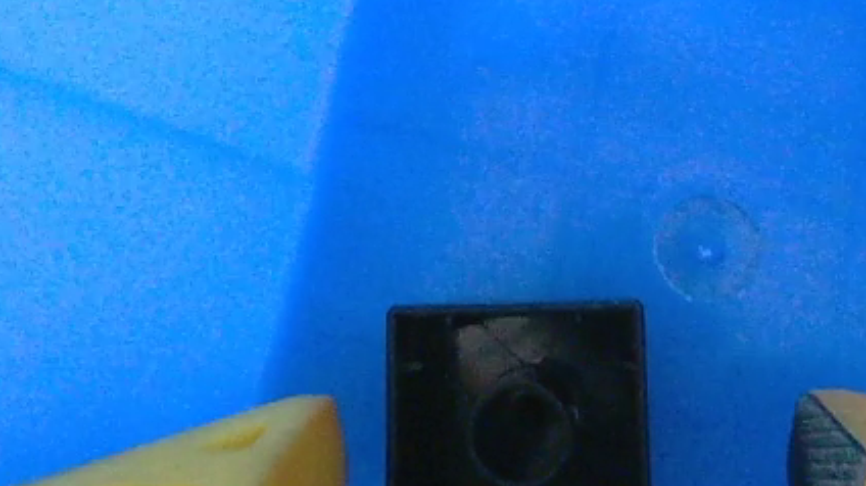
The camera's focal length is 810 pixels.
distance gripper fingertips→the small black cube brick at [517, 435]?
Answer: 9 millimeters
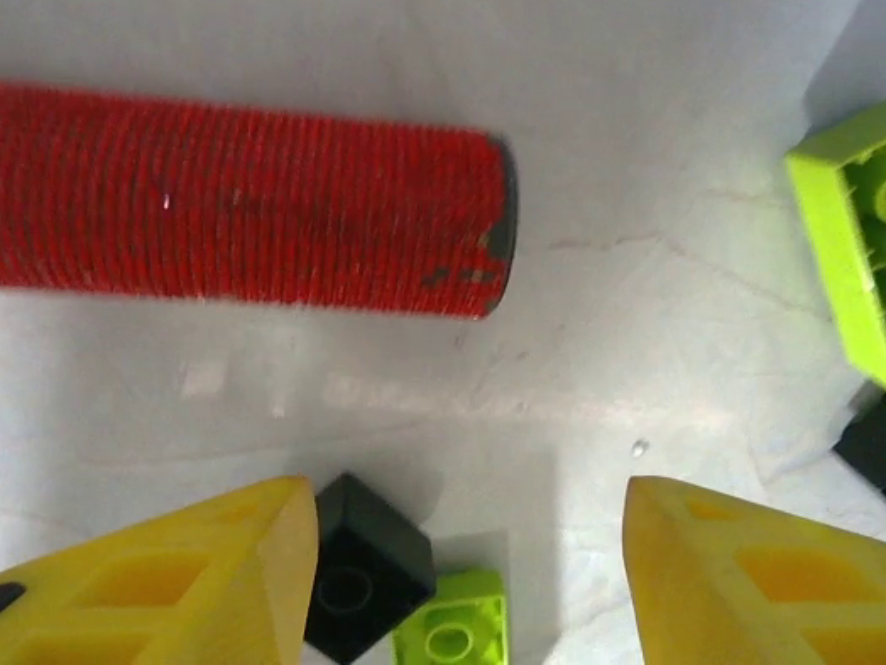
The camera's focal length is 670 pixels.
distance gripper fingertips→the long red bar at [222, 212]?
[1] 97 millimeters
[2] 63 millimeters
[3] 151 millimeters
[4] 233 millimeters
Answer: 2
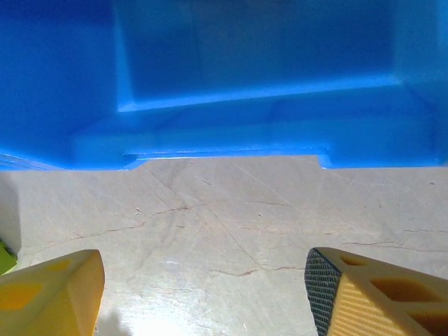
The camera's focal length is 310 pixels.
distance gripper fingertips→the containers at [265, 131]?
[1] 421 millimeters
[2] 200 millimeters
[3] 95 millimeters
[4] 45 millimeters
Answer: 4
